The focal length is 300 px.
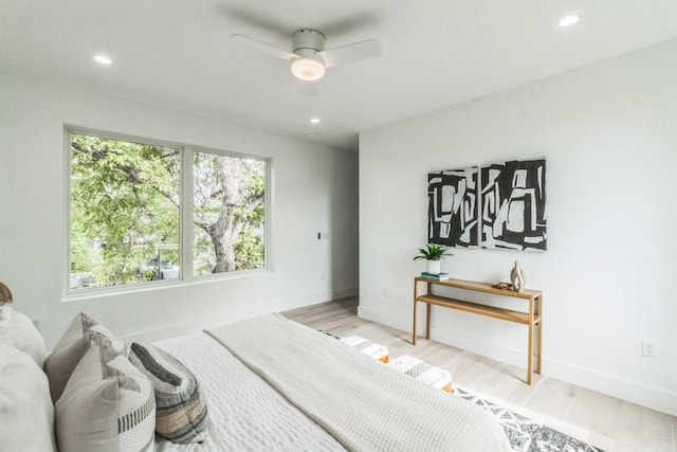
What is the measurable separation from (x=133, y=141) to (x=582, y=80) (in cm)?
434

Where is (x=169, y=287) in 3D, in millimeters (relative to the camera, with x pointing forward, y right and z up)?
(3453, -1928, -701)

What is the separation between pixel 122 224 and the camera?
3.24m

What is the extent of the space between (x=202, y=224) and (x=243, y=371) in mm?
2647

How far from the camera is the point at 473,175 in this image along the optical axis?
3.09 metres

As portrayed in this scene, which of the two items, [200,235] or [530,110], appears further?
[200,235]

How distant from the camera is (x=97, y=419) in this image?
2.53 ft

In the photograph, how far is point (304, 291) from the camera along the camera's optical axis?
4734mm

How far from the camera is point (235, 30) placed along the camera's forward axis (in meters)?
2.01

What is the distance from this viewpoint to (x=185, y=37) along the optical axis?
2.06 m

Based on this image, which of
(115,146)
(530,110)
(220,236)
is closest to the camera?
(530,110)

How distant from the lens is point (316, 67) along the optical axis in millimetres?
1985

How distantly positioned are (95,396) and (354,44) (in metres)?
1.96

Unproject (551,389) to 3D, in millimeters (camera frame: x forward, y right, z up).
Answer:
(2420, 1707, -1305)

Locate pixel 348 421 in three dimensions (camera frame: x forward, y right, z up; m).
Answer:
(1.15, 0.04, -0.74)

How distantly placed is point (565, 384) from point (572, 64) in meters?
2.60

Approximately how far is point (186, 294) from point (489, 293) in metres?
3.33

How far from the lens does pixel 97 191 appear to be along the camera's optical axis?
312cm

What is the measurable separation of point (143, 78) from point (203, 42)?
93cm

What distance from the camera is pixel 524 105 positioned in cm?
278

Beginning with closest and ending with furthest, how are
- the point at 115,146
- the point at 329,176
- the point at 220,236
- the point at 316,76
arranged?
1. the point at 316,76
2. the point at 115,146
3. the point at 220,236
4. the point at 329,176

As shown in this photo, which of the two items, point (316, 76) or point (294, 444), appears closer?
point (294, 444)

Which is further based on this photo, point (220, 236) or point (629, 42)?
point (220, 236)
